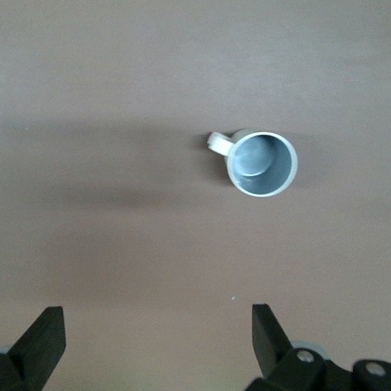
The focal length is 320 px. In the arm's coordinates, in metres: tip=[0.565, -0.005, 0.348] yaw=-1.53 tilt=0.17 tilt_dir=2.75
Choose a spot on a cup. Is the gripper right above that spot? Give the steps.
Cup: pixel (261, 162)
Going straight down, the gripper lands at: (186, 173)
Error right in the picture ≈ 0.113 m
Error up in the picture ≈ 0.017 m
Picture right, in the arm's axes = (cos(yaw), sin(yaw)) = (cos(-1.53), sin(-1.53)) = (0.041, -0.999)
Picture up, in the arm's axes = (-sin(yaw), cos(yaw)) = (0.999, 0.041)
Move = error right × picture right + error up × picture up = 0.113 × (0.041, -0.999) + 0.017 × (0.999, 0.041) = (0.022, -0.112) m
New position = tip + move = (0.565, -0.005) + (0.022, -0.112) = (0.587, -0.117) m
Distance to move = √(0.022² + (-0.112)²) = 0.114 m
Lined up (within 0.02 m)? 0.114 ≥ 0.02, so no
